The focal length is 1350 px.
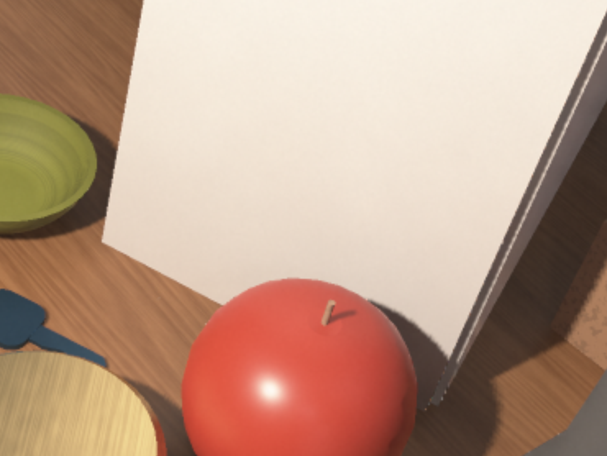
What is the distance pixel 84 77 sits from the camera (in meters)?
0.643

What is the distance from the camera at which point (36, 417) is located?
17.88 inches

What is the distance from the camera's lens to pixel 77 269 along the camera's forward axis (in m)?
0.554

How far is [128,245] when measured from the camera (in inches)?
22.14

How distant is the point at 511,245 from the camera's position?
48.2cm

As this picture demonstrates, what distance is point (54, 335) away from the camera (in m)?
0.524

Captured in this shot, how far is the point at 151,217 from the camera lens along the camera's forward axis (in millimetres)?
547

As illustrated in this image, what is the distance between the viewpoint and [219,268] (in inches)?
21.51
